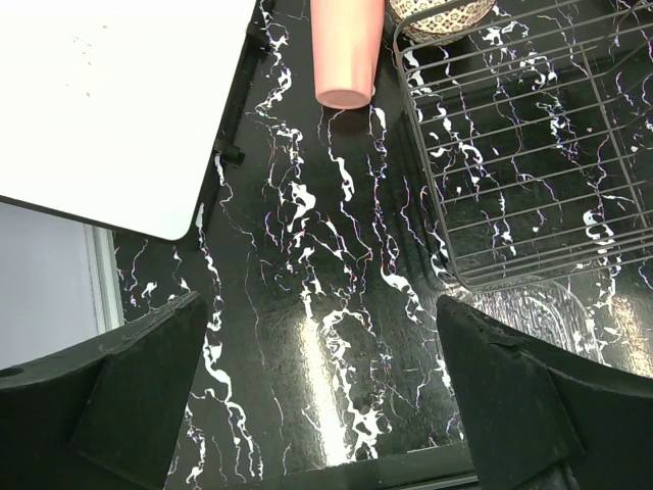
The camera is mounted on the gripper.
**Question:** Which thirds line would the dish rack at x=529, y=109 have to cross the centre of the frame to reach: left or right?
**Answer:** left

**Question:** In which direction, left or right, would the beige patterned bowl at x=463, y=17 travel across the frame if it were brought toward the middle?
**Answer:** left

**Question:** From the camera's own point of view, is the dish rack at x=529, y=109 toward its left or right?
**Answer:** right

